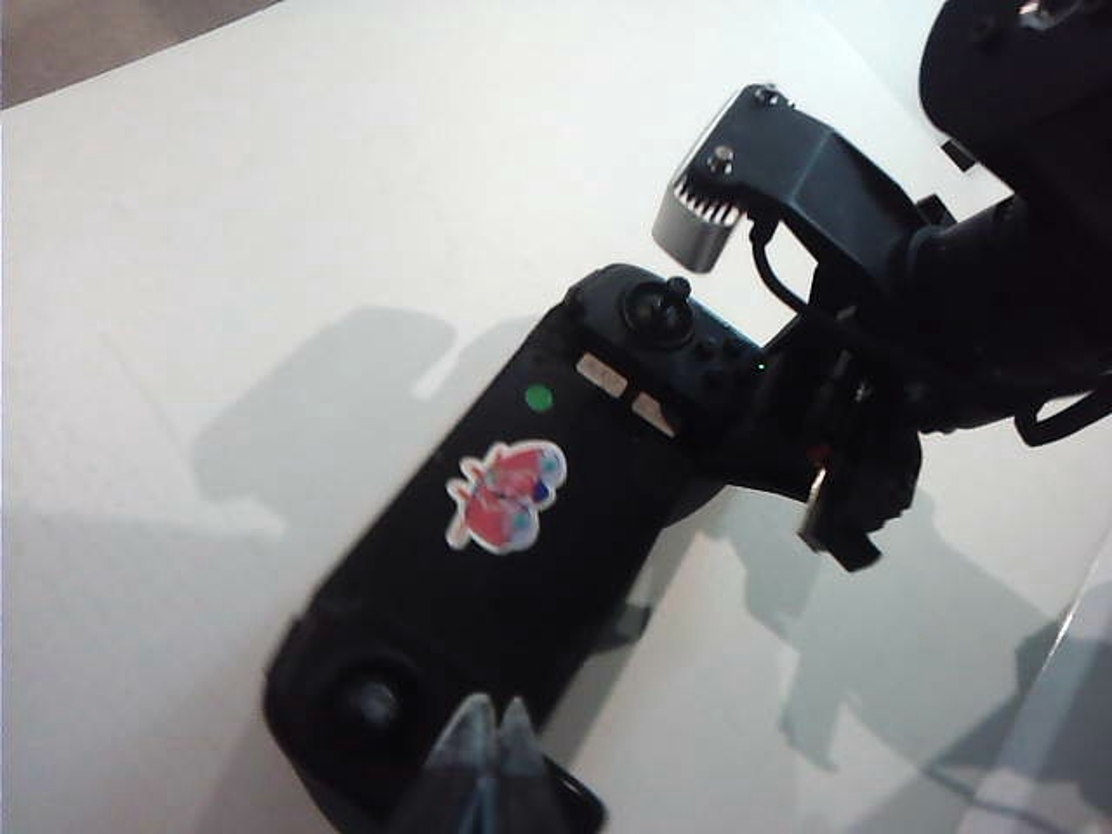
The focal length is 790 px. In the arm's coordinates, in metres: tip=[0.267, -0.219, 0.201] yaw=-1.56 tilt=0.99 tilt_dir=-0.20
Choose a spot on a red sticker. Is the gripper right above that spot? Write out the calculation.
Red sticker: at (506, 496)
Where the gripper would land: (377, 768)
Error right in the picture ≈ 0.033 m
Error up in the picture ≈ 0.085 m
Picture right, in the arm's axes = (cos(yaw), sin(yaw)) = (cos(-1.56), sin(-1.56)) = (0.011, -1.000)
Picture up, in the arm's axes = (-sin(yaw), cos(yaw)) = (1.000, 0.011)
Move = error right · picture right + error up · picture up = 0.033 · (0.011, -1.000) + 0.085 · (1.000, 0.011) = (0.085, -0.032) m
New position = tip + move = (0.267, -0.219) + (0.085, -0.032) = (0.352, -0.251) m
Distance to move = √(0.085² + (-0.032)²) = 0.091 m
Lined up (within 0.02 m)? 0.091 ≥ 0.02, so no
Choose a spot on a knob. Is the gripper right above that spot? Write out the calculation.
Knob: at (369, 704)
Where the gripper would land: (377, 768)
Error right in the picture ≈ -0.004 m
Error up in the picture ≈ 0.016 m
Picture right, in the arm's axes = (cos(yaw), sin(yaw)) = (cos(-1.56), sin(-1.56)) = (0.011, -1.000)
Picture up, in the arm's axes = (-sin(yaw), cos(yaw)) = (1.000, 0.011)
Move = error right · picture right + error up · picture up = -0.004 · (0.011, -1.000) + 0.016 · (1.000, 0.011) = (0.016, 0.004) m
New position = tip + move = (0.267, -0.219) + (0.016, 0.004) = (0.283, -0.215) m
Distance to move = √(0.016² + 0.004²) = 0.016 m
Lined up (within 0.02 m)? 0.016 < 0.02, so yes
